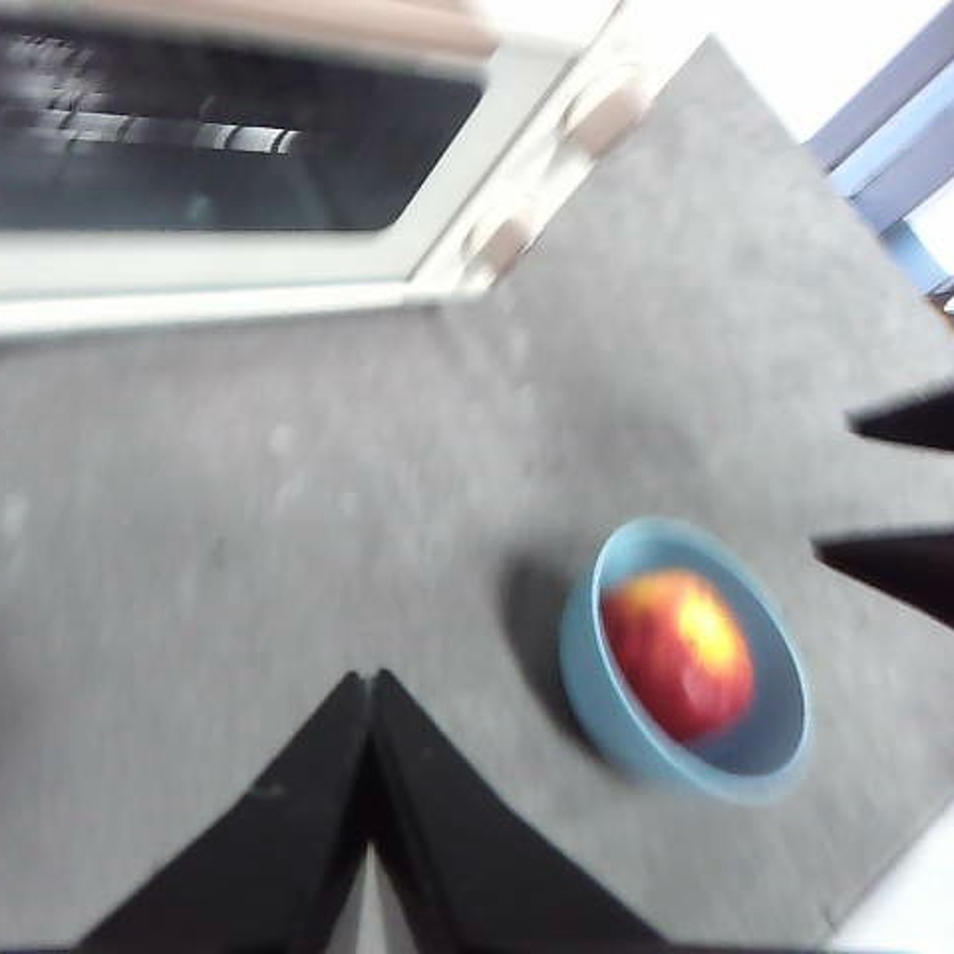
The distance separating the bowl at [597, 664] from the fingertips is 28 cm.
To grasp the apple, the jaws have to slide right.
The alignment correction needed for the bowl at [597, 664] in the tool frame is 9 cm right and 13 cm down.
